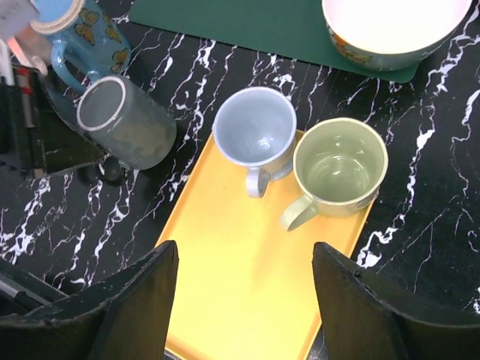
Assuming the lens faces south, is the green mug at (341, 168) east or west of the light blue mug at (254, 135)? west
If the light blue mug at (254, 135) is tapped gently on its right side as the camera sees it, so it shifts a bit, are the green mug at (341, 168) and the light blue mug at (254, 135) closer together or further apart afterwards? further apart
